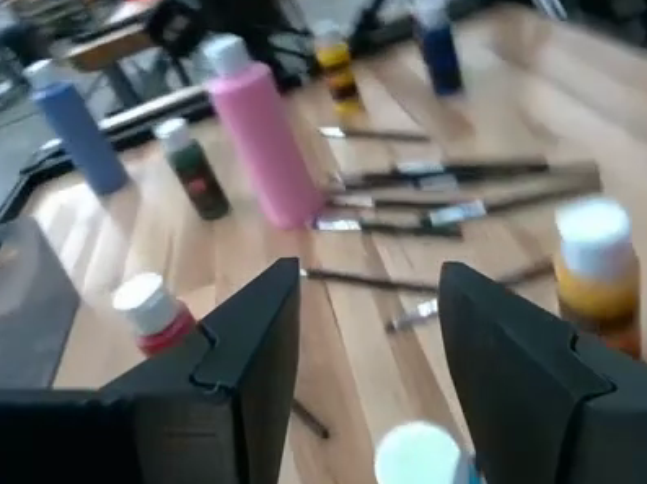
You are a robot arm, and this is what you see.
How far laterally do the gripper fingers have to travel to be aligned with the white cap seen at (592, 220)? Report lengths in cm.
9.9 centimeters right.
How far is the white cap seen at (592, 220) in front of your fingers, counting only the direction they point? Report lengths in cm.
10.3 centimeters.
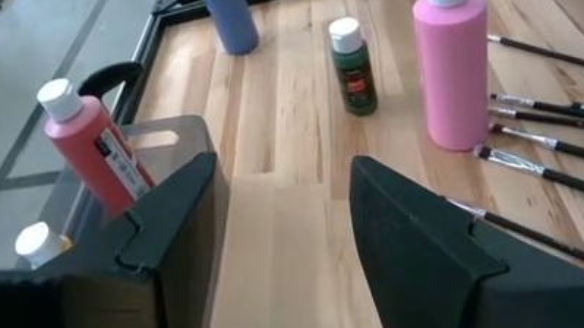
How far laterally do the gripper fingers have to travel to be aligned with the small red bottle seen at (82, 132)? Report lengths in cm.
14.0 centimeters left.
How far is the small red bottle seen at (82, 132) in front of your fingers, counting only the direction they point? Report lengths in cm.
25.4 centimeters.
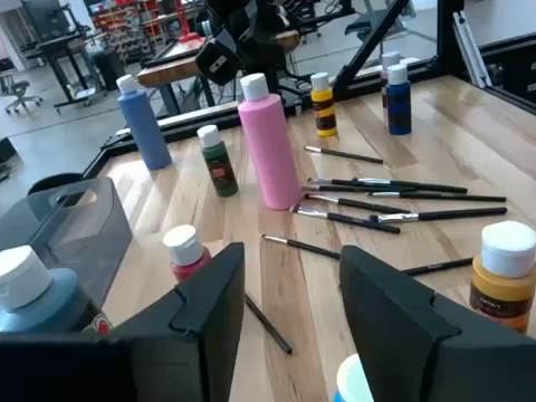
How far laterally do the gripper fingers have to travel to be aligned with the white cap seen at (13, 275)? Report lengths in cm.
13.5 centimeters left.
How far is the white cap seen at (13, 275) in front of your fingers, counting only the direction they point? Report lengths in cm.
6.1 centimeters.
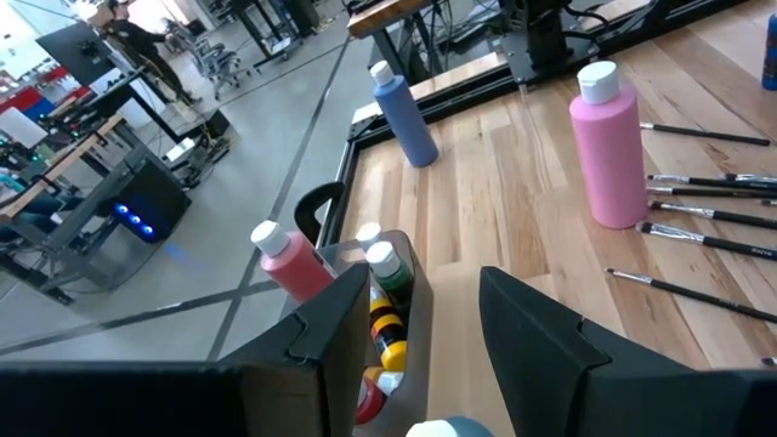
How far laterally do the gripper fingers have to travel to be aligned with the white cap seen at (597, 77)? Report lengths in cm.
14.8 centimeters right.
How far is the white cap seen at (597, 77) in front of your fingers, counting only the direction they point? Report lengths in cm.
22.4 centimeters.
